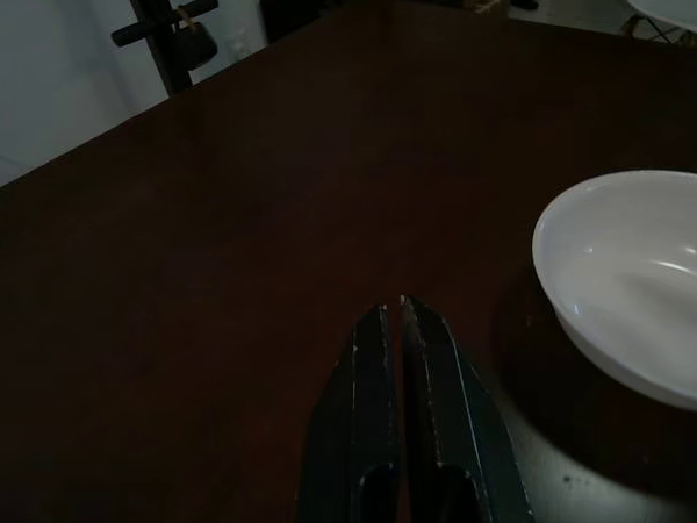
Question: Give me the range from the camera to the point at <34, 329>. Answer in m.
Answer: About 0.284 meters.

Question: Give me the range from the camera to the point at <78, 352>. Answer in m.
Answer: About 0.266 meters.

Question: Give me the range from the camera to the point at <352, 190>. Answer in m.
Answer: About 0.335 meters.

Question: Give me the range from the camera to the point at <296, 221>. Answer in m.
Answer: About 0.317 meters.

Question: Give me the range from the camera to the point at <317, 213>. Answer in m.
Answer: About 0.320 meters.

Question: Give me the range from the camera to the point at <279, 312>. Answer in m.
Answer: About 0.262 meters.

